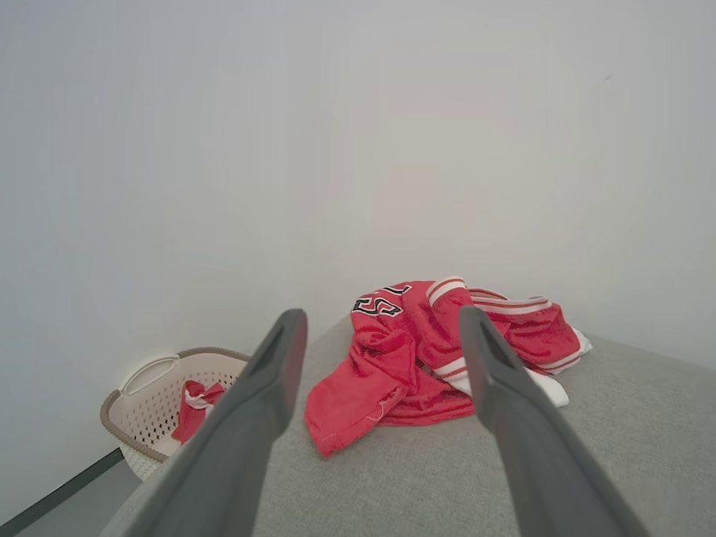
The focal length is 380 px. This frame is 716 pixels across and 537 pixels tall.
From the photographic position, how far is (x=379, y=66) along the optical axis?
676mm

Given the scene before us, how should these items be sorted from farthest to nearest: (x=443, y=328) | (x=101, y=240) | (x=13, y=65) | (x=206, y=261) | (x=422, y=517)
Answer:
(x=206, y=261) → (x=101, y=240) → (x=13, y=65) → (x=443, y=328) → (x=422, y=517)

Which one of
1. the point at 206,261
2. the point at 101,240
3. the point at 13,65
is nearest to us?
the point at 13,65

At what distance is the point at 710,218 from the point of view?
0.509 metres

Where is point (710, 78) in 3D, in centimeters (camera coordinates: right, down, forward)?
(47.3, -25.6, 45.6)

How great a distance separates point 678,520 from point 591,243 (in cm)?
44.7

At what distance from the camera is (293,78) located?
76.8 centimetres

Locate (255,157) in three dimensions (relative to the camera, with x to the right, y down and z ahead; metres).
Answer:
(-0.227, -0.249, 0.867)

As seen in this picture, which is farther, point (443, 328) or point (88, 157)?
point (88, 157)

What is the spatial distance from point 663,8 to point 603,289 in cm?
41.6

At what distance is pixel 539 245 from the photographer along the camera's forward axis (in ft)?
2.109

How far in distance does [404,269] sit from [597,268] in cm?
35.4

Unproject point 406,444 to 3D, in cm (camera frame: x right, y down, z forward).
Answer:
(4.0, 14.5, 31.8)

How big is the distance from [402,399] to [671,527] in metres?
0.206

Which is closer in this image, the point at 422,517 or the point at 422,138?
the point at 422,517

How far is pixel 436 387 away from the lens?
33.4 cm

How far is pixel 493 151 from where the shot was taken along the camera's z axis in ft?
2.064

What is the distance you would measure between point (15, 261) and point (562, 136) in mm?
860

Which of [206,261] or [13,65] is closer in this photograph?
[13,65]

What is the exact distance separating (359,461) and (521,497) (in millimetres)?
269

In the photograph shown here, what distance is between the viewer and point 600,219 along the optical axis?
22.93 inches

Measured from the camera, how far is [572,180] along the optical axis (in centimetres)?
58.3

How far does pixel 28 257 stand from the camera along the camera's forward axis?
2.008ft
